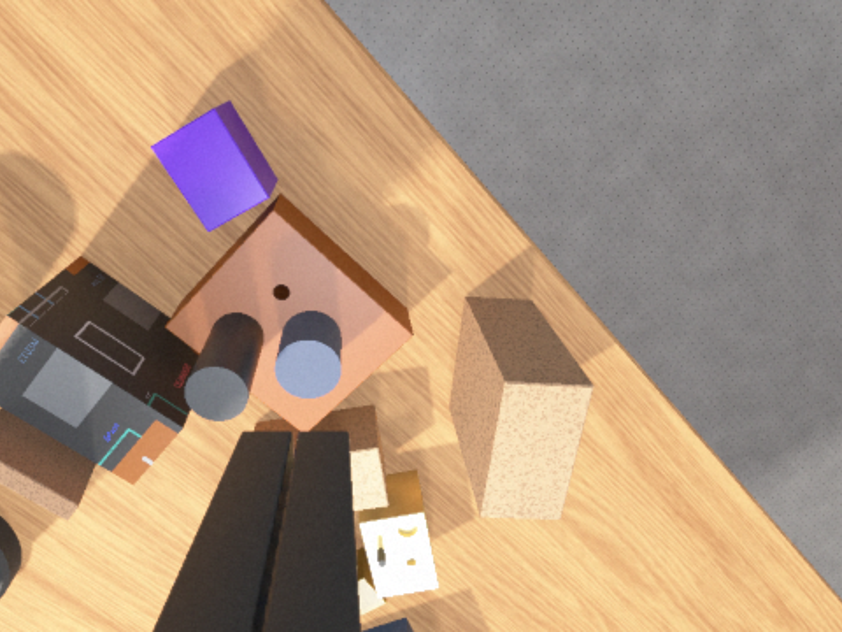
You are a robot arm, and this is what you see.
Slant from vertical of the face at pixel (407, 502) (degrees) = 0
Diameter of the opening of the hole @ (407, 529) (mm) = 12
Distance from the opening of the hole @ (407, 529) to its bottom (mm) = 3
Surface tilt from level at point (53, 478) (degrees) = 68
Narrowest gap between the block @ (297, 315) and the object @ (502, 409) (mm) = 32
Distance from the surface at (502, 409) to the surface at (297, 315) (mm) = 112
